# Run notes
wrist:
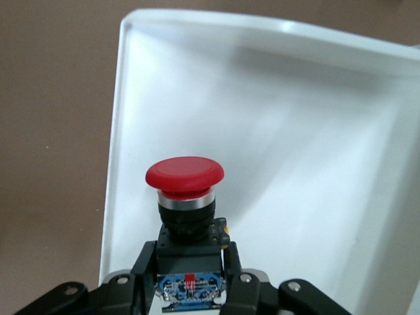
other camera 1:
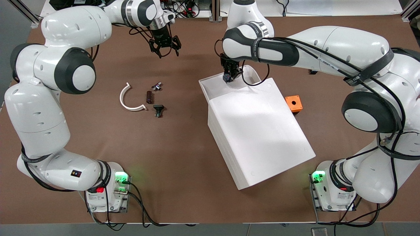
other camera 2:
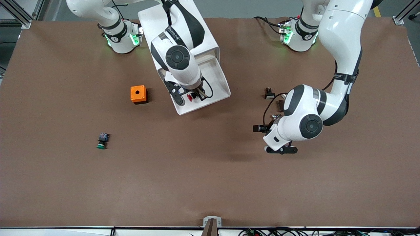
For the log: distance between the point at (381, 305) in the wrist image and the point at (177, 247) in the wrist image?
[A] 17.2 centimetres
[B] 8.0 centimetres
A
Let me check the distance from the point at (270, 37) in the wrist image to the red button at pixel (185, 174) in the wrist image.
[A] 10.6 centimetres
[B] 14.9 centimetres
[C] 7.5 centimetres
C
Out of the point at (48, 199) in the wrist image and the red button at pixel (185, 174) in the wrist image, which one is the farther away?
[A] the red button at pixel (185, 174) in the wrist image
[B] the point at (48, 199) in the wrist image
B
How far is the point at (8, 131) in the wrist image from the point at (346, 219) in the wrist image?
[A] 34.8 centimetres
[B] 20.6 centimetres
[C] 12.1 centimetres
A
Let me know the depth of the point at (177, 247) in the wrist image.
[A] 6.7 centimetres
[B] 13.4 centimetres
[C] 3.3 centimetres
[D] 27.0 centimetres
B
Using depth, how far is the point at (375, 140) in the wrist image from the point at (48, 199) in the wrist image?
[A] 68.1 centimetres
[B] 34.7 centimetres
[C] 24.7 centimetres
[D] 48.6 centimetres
B
